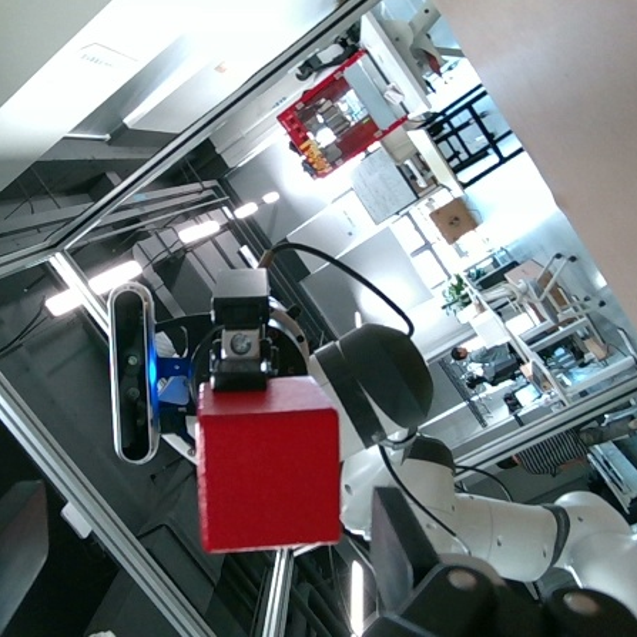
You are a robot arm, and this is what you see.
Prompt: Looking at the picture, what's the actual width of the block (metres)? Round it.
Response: 0.05 m

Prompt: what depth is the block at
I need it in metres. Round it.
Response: 0.17 m

